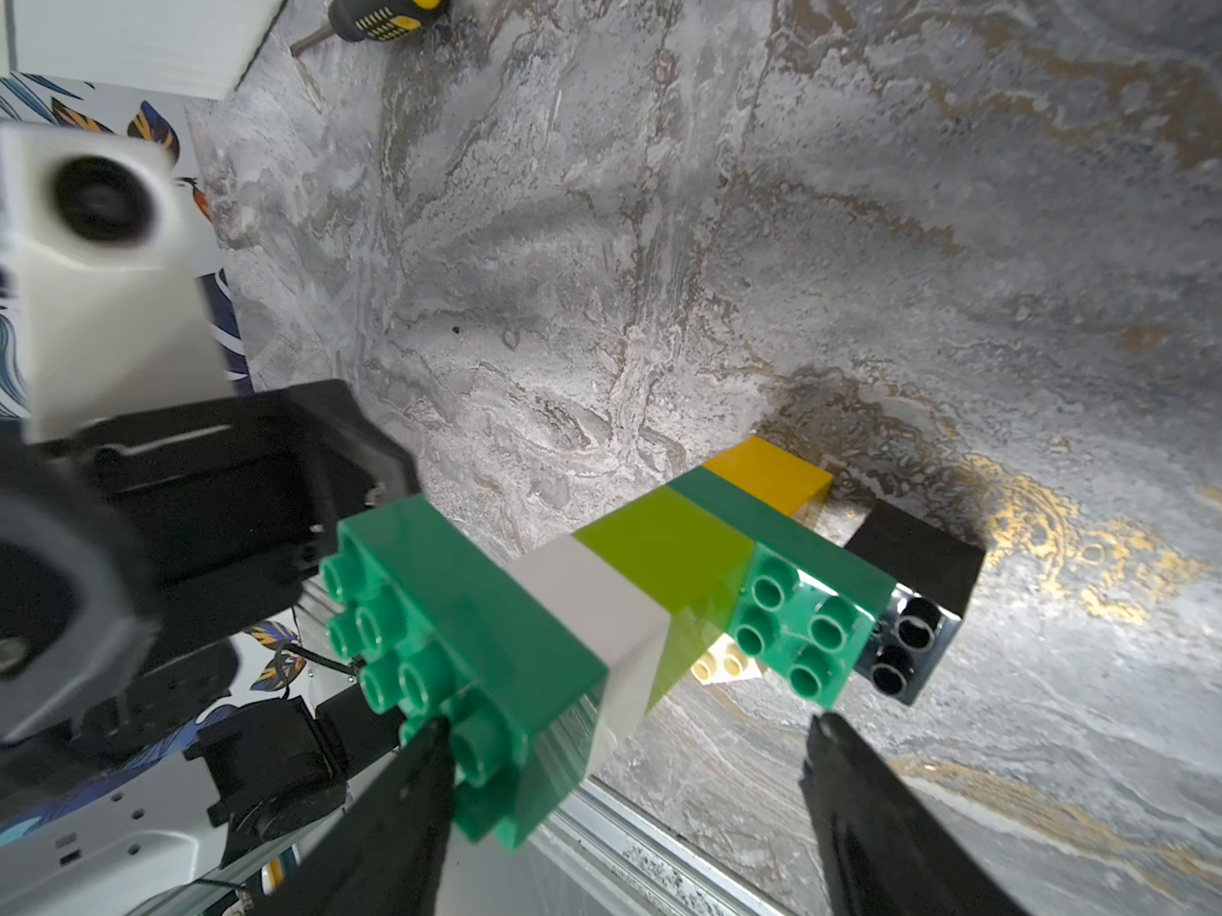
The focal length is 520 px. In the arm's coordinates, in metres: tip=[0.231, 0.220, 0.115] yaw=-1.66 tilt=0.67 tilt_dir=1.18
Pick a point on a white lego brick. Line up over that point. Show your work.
White lego brick: at (608, 613)
Going straight down, the gripper lands at: (757, 621)
Error right in the image ≈ -0.012 m
Error up in the image ≈ 0.020 m
Image right, in the arm's axes = (cos(yaw), sin(yaw)) = (cos(-1.66), sin(-1.66)) = (-0.089, -0.996)
Image up, in the arm's axes = (-sin(yaw), cos(yaw)) = (0.996, -0.089)
Move = error right × image right + error up × image up = -0.012 × (-0.089, -0.996) + 0.020 × (0.996, -0.089) = (0.021, 0.010) m
Goal = tip + move = (0.231, 0.220) + (0.021, 0.010) = (0.252, 0.230) m
Length of the move = √(0.021² + 0.010²) = 0.023 m
Lined up to begin with (within 0.02 m)? 0.023 ≥ 0.02, so no
